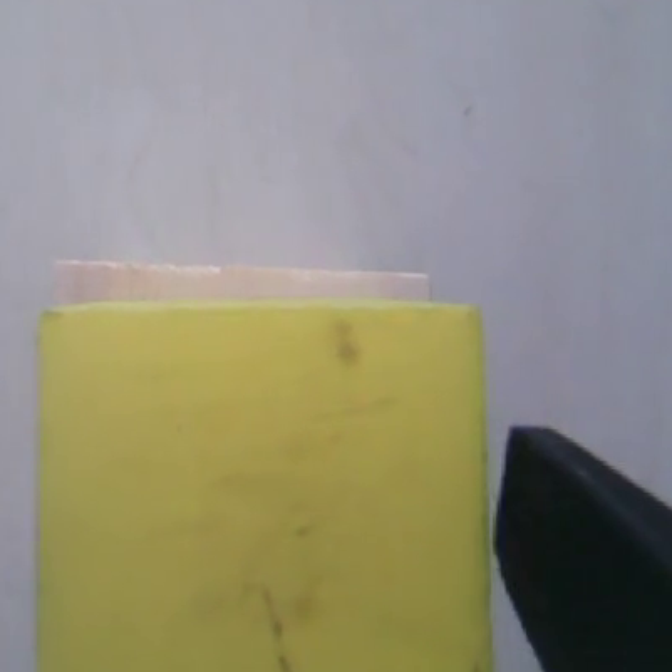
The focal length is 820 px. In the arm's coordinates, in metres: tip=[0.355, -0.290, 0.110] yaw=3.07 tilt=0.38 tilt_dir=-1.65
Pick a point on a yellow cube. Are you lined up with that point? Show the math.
Yellow cube: pixel (258, 503)
Where the gripper would land: (232, 482)
Offset right in the image ≈ 0.003 m
Offset up in the image ≈ 0.000 m
Image right, in the arm's axes = (cos(yaw), sin(yaw)) = (cos(3.07), sin(3.07)) = (-0.997, 0.072)
Image up, in the arm's axes = (-sin(yaw), cos(yaw)) = (-0.072, -0.997)
Move = offset right × image right + offset up × image up = 0.003 × (-0.997, 0.072) + 0.000 × (-0.072, -0.997) = (-0.003, 0.000) m
New position = tip + move = (0.355, -0.290) + (-0.003, 0.000) = (0.352, -0.290) m
Distance to move = √((-0.003)² + 0.000²) = 0.003 m
Lined up (within 0.02 m)? 0.003 < 0.02, so yes
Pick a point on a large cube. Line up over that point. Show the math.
Large cube: pixel (242, 280)
Where the gripper would land: (232, 482)
Offset right in the image ≈ 0.003 m
Offset up in the image ≈ 0.029 m
Image right, in the arm's axes = (cos(yaw), sin(yaw)) = (cos(3.07), sin(3.07)) = (-0.997, 0.072)
Image up, in the arm's axes = (-sin(yaw), cos(yaw)) = (-0.072, -0.997)
Move = offset right × image right + offset up × image up = 0.003 × (-0.997, 0.072) + 0.029 × (-0.072, -0.997) = (-0.005, -0.029) m
New position = tip + move = (0.355, -0.290) + (-0.005, -0.029) = (0.350, -0.319) m
Distance to move = √((-0.005)² + (-0.029)²) = 0.029 m
Lined up before moving (within 0.02 m)? 0.029 ≥ 0.02, so no
